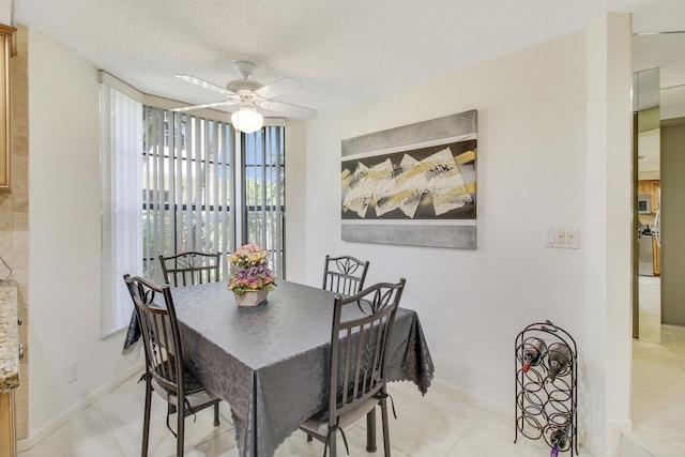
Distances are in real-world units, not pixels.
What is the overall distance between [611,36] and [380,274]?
7.06 feet

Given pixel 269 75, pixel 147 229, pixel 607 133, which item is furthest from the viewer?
pixel 147 229

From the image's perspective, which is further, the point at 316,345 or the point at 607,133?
the point at 607,133

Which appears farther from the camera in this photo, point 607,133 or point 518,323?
point 518,323

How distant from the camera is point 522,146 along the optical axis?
6.90 feet

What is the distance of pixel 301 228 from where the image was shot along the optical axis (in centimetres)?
365

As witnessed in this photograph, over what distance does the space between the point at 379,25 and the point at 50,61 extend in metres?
2.05

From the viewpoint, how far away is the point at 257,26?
1.83 m

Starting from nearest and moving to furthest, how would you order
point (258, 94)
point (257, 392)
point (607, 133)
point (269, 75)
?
point (257, 392), point (607, 133), point (258, 94), point (269, 75)

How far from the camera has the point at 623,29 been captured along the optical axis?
1734mm

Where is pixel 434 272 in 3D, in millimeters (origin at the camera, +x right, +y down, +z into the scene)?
(718, 344, 2533)

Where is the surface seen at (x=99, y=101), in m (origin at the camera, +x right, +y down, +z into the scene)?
(-1.82, -0.95, 2.41)

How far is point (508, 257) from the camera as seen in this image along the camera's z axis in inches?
85.4

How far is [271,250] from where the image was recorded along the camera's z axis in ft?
12.0

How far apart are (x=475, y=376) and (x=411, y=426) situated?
1.98 feet

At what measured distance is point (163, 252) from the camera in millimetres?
3051

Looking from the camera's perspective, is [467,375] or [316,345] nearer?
[316,345]

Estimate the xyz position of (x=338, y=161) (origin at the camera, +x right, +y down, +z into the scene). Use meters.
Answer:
(-0.04, -0.68, 3.26)

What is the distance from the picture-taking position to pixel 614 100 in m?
1.73

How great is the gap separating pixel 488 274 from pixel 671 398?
1416 mm

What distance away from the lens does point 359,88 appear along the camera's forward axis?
2746 millimetres

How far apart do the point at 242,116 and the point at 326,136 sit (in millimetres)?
1497

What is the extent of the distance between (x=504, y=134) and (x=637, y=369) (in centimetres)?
217
